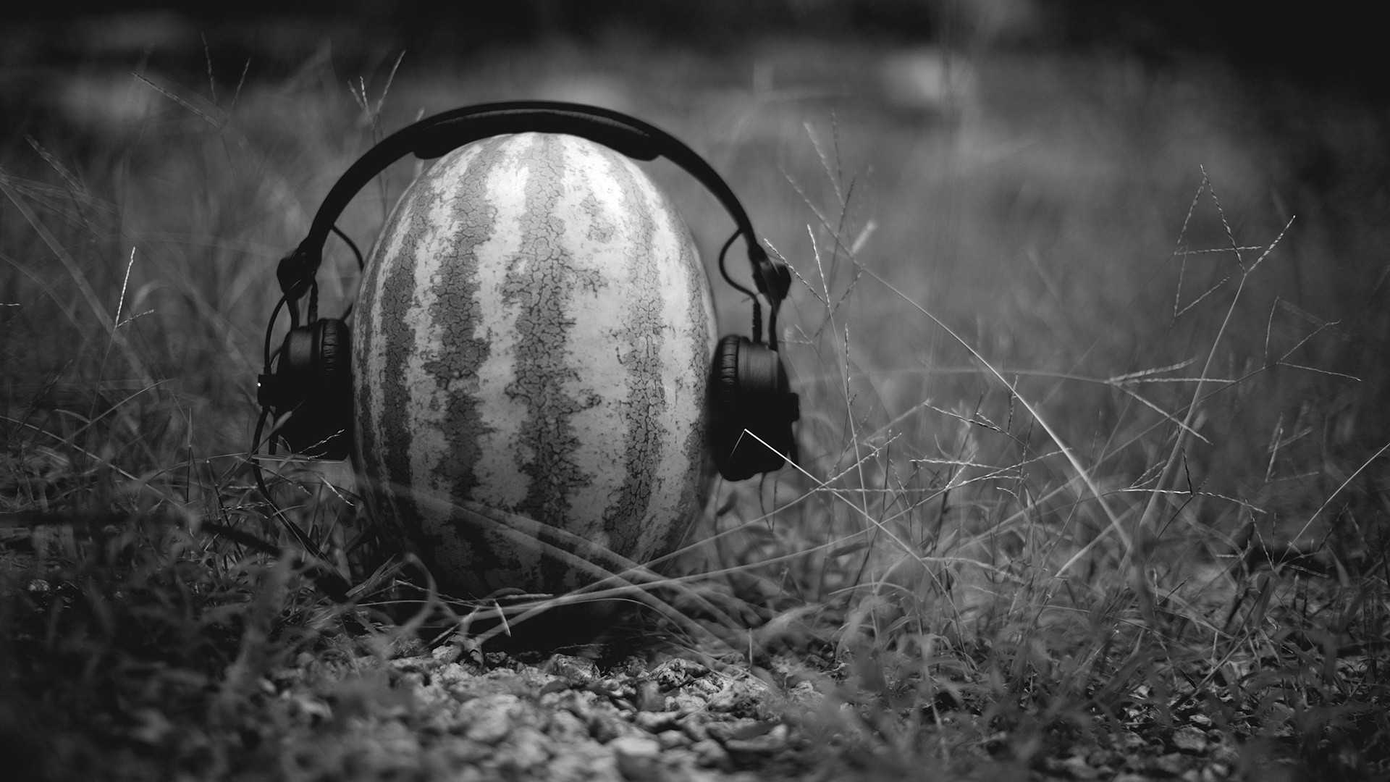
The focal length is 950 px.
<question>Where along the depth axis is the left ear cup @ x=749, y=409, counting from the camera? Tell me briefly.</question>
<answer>Roughly 48.2 cm.</answer>
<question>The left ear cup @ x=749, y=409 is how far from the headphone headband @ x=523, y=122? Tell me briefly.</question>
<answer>Around 18.7 cm, point to point.</answer>
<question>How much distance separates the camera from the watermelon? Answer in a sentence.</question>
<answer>It's 44.5 cm away.</answer>
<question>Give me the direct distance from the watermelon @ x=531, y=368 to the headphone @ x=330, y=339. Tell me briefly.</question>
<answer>Close to 10.6 cm.</answer>
